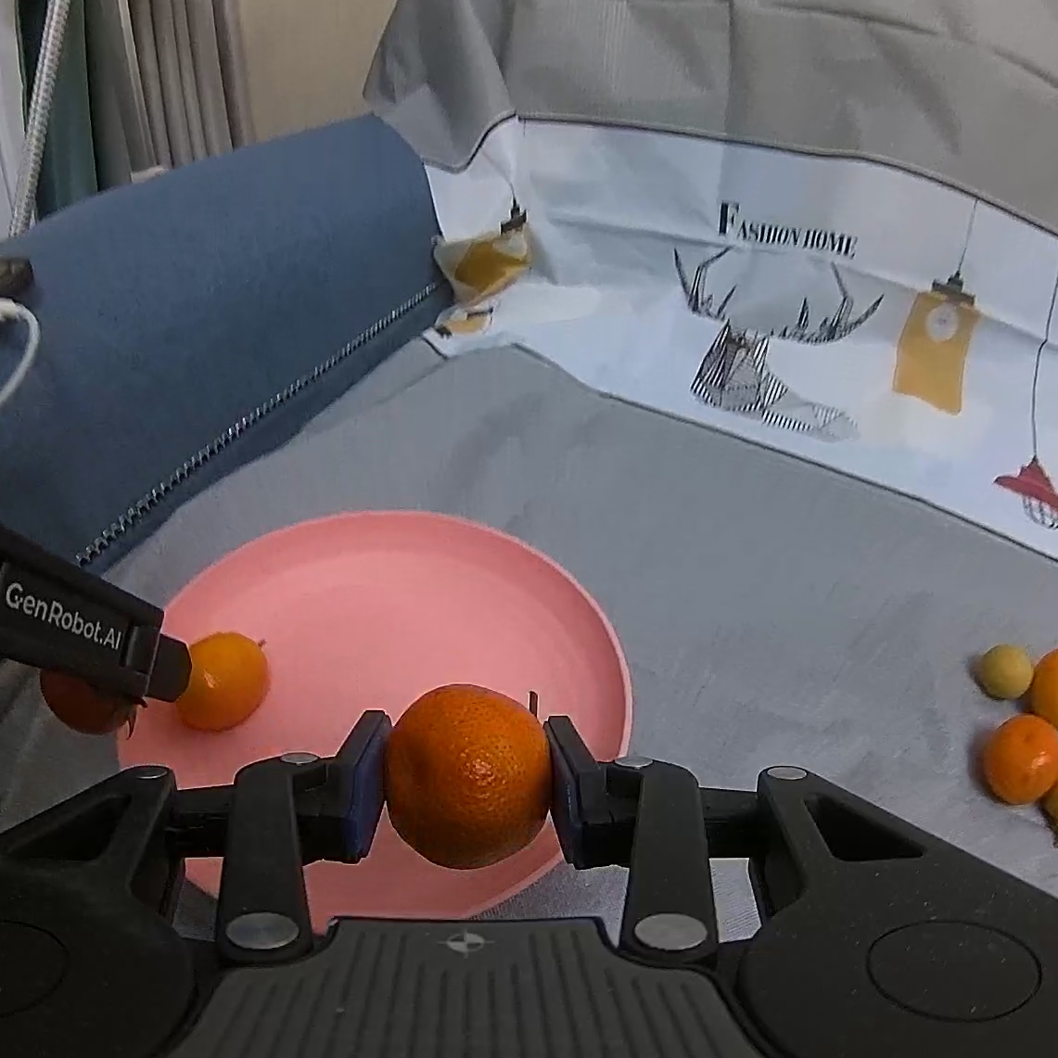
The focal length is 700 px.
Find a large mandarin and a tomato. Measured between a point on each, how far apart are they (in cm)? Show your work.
Large mandarin: at (468, 774), depth ≈ 11.4 cm
Tomato: at (82, 703), depth ≈ 16.6 cm
Gap in the image plane ≈ 10.6 cm
Depth gap = 16.6 - 11.4 = 5.2 cm
Total distance = √(gap in the image plane² + depth gap²) = √(10.6² + 5.2²) = 11.8 cm
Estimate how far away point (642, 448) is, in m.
0.40
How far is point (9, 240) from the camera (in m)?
0.30
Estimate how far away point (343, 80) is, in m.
0.73
